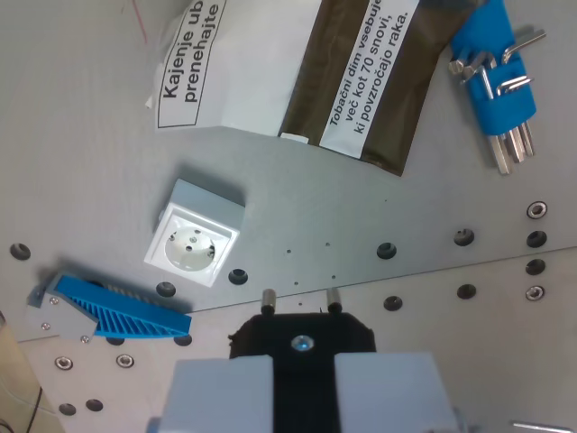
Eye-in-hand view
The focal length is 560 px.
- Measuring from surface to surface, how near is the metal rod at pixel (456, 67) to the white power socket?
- 19.1 centimetres.
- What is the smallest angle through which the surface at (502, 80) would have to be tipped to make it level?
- 19°.
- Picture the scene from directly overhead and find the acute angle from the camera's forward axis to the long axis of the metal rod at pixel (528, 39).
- 60°.
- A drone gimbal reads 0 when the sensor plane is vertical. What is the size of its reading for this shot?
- 63°.
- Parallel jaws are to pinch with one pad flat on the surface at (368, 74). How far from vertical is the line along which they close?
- 29°.
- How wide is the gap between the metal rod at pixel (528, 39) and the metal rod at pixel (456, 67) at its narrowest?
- 2.9 centimetres.
